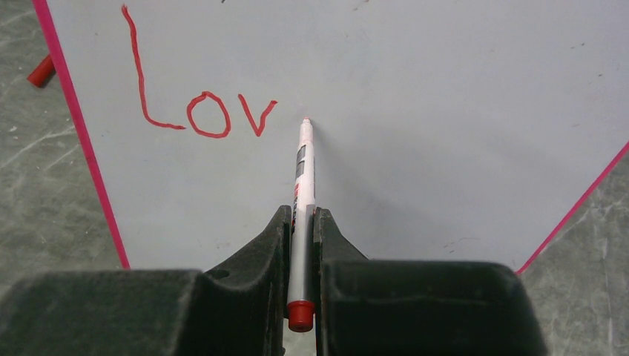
Prompt: Need to know the nearer one: point (613, 139) or point (180, 133). Answer in a sentence.
Response: I'd say point (180, 133).

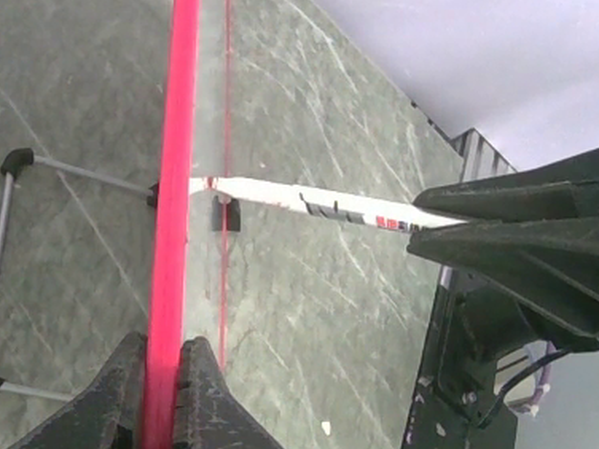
Prompt: Need to know the nearer one: point (139, 166) or point (147, 440). Answer in a sentence.
Response: I'd say point (147, 440).

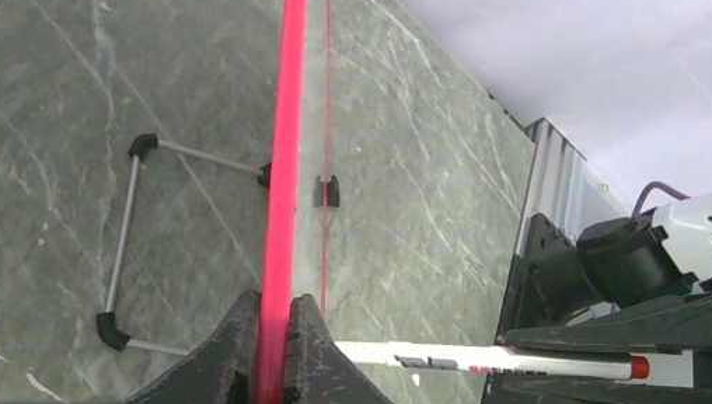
Prompt: Need to know the nearer one: point (142, 24) or point (635, 118). Answer in a sentence.
Response: I'd say point (142, 24).

